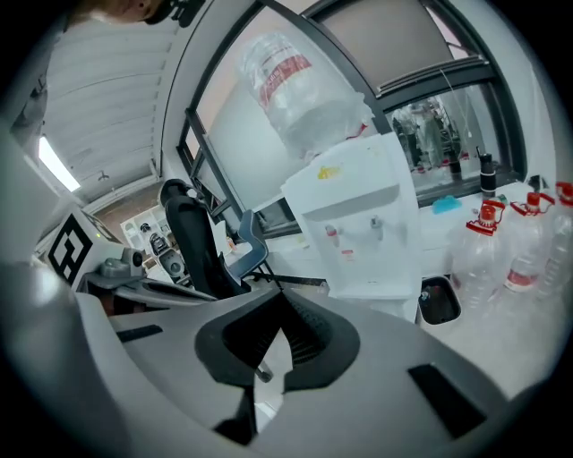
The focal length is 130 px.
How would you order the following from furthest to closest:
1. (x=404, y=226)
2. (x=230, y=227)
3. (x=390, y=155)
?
(x=230, y=227), (x=404, y=226), (x=390, y=155)

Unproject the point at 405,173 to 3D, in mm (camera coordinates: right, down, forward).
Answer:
(222, -93, 191)

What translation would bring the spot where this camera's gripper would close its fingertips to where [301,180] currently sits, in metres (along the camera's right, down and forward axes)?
(0.047, -0.160, 0.212)

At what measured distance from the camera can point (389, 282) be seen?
13.20 inches

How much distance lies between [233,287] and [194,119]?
2.208 metres

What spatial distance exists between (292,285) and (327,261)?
93.7 centimetres

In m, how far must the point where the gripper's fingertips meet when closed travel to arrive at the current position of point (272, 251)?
1.134

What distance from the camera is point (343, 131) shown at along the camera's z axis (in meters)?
0.294

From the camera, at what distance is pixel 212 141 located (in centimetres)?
150.1

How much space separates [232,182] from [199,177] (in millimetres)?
1052

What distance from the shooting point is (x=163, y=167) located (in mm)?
2143

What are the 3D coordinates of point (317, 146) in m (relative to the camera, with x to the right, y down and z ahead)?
(0.087, -0.207, 0.325)

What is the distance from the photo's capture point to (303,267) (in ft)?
3.437

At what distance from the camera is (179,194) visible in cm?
54.4

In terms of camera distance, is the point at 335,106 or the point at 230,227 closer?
the point at 335,106

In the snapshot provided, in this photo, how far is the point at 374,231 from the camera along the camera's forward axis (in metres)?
0.264

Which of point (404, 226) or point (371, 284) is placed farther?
point (371, 284)

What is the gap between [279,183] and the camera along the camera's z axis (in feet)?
4.064

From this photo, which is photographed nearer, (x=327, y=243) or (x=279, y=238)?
(x=327, y=243)

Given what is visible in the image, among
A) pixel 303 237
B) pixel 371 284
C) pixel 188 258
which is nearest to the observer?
pixel 371 284

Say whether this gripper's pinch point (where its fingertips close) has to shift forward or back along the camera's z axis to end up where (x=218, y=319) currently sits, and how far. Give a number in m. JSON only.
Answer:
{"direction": "back", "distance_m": 0.052}

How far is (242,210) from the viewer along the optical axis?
176.7 cm

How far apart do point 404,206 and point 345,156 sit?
6.25 inches

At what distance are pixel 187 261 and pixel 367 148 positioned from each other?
637 mm

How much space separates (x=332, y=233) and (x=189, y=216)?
558mm

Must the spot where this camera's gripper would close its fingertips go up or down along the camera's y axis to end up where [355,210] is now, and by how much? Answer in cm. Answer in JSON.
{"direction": "up", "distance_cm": 8.5}

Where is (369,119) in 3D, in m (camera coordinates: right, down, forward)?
(0.229, -0.284, 0.275)
